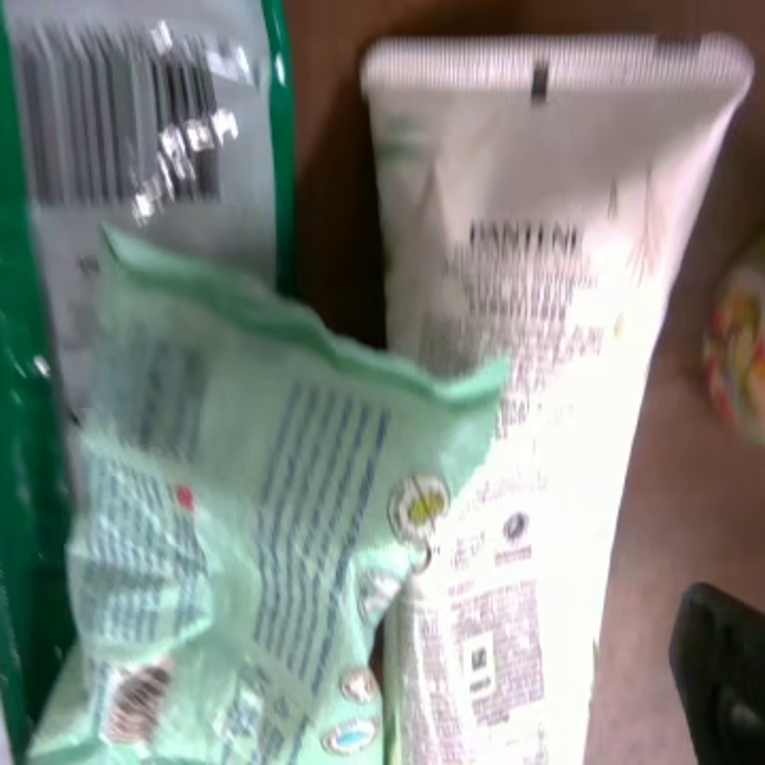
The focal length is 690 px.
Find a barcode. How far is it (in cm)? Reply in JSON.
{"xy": [115, 86], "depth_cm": 13.4}
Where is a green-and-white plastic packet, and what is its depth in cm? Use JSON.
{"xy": [281, 443], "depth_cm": 12.2}
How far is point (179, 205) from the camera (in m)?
0.141
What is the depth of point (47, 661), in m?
0.149
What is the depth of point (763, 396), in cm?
17.0
